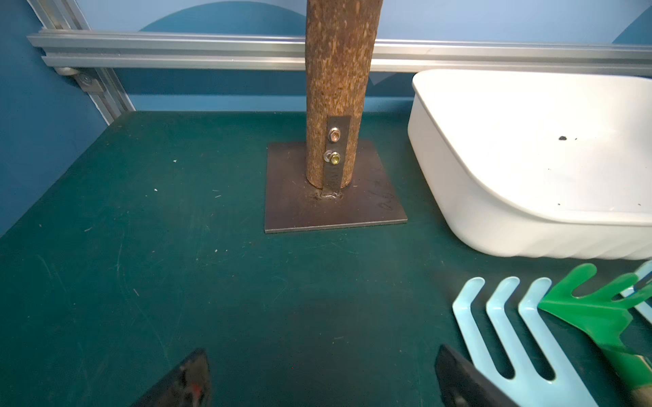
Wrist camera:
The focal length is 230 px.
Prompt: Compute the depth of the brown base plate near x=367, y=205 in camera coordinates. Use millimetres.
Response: approximately 236 millimetres

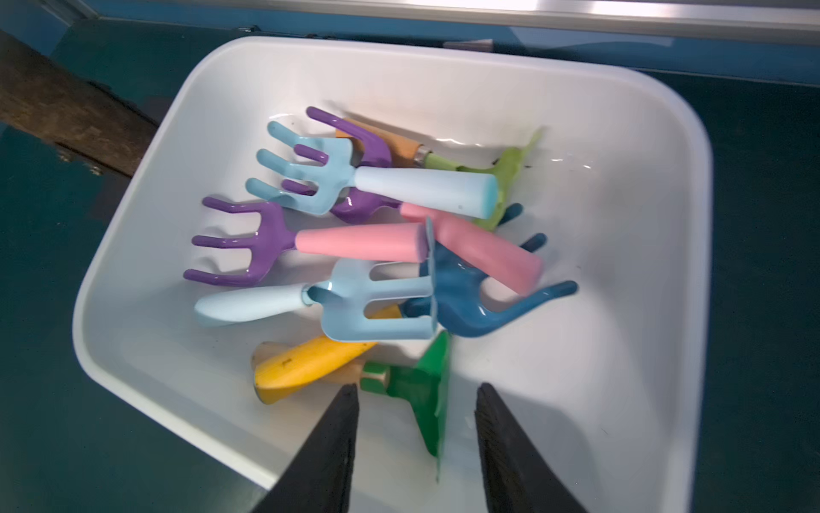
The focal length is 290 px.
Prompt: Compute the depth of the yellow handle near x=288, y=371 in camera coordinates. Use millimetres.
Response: approximately 182 millimetres

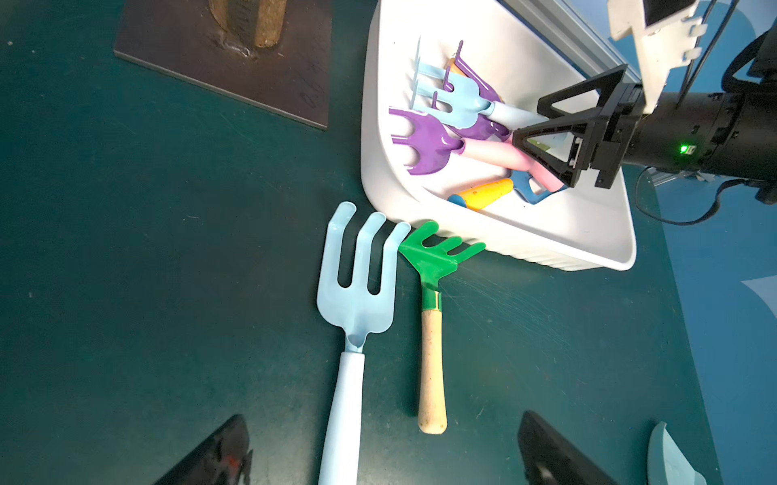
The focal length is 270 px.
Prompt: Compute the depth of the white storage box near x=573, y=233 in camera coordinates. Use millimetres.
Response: approximately 364 millimetres

